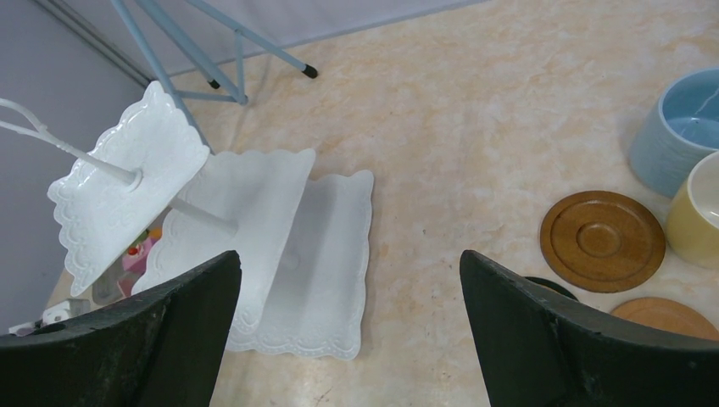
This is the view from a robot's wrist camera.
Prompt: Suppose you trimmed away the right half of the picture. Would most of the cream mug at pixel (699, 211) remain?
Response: no

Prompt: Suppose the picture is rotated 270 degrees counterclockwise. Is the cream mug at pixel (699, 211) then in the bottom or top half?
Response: bottom

